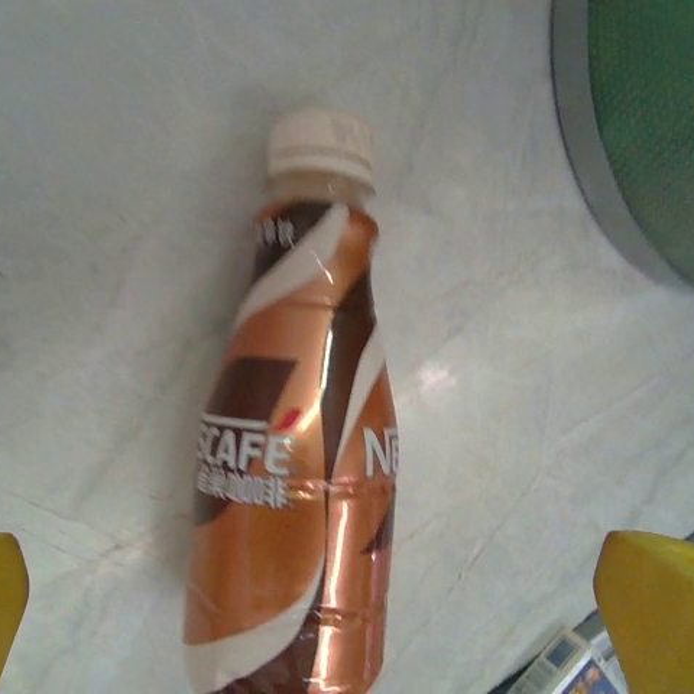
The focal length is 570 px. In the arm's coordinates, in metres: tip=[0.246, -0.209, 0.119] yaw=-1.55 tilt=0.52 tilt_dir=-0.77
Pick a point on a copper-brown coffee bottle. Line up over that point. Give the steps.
Copper-brown coffee bottle: at (300, 479)
Going straight down, the gripper lands at: (227, 470)
Gap right in the image ≈ 0.015 m
Gap up in the image ≈ -0.001 m
Image right, in the arm's axes = (cos(yaw), sin(yaw)) = (cos(-1.55), sin(-1.55)) = (0.021, -1.000)
Image up, in the arm's axes = (-sin(yaw), cos(yaw)) = (1.000, 0.021)
Move = gap right × image right + gap up × image up = 0.015 × (0.021, -1.000) + (-0.001) × (1.000, 0.021) = (-0.001, -0.015) m
New position = tip + move = (0.246, -0.209) + (-0.001, -0.015) = (0.245, -0.224) m
Length of the move = √((-0.001)² + (-0.015)²) = 0.015 m
Lined up already (within 0.02 m)? 0.015 < 0.02, so yes
